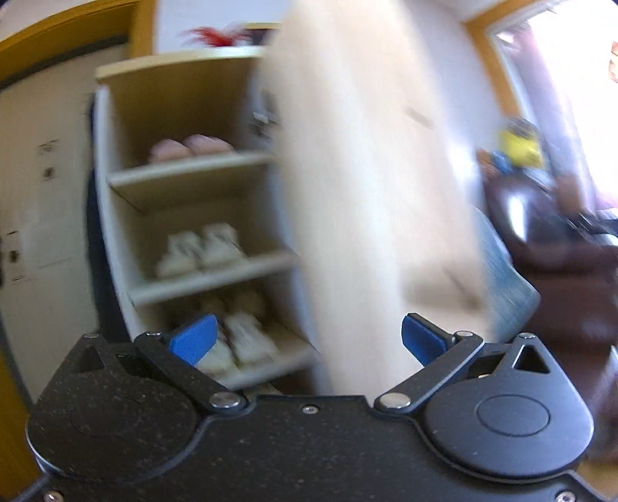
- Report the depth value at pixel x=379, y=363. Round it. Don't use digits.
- Thirty-two centimetres
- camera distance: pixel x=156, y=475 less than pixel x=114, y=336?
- Yep
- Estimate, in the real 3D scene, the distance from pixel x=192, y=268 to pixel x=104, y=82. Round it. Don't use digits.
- Thirty-five centimetres
